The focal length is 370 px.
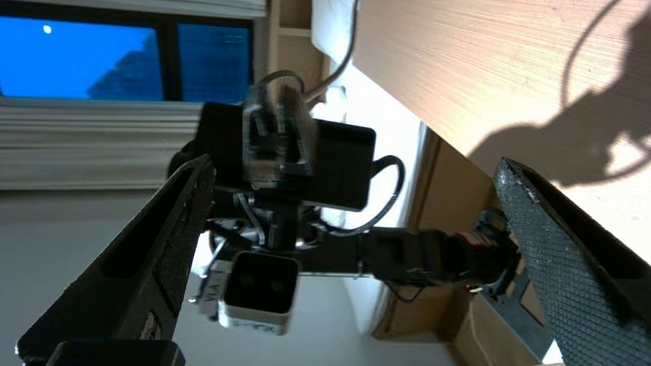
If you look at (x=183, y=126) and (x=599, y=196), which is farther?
(x=183, y=126)

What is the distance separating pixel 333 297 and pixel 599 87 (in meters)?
1.801

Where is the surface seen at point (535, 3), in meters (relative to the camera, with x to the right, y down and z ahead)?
(0.261, -0.223, 0.455)

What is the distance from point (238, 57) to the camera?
2400mm

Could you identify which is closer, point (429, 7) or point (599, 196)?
point (599, 196)

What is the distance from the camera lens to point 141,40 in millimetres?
2231

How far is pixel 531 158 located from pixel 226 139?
1.315 ft

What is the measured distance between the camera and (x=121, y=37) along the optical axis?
220.1 centimetres

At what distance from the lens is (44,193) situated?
2.349m

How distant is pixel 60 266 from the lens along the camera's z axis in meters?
2.050

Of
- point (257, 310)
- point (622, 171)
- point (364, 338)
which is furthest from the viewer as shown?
point (364, 338)

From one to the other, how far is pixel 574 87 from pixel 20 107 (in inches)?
105.63

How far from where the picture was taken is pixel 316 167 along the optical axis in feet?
0.745

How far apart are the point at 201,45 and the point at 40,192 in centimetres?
138.4

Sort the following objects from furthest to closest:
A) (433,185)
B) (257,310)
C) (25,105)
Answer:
1. (25,105)
2. (433,185)
3. (257,310)

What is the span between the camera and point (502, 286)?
0.570m

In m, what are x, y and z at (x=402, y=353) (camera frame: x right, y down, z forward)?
(0.369, 0.821, 1.784)

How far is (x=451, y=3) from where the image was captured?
627 mm

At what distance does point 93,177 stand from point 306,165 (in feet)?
8.612

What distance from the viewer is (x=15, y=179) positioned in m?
2.278

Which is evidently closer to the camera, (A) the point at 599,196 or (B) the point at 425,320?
(A) the point at 599,196

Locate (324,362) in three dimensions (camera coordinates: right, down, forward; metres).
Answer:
(-0.007, 0.820, 1.693)

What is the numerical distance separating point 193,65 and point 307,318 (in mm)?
1686
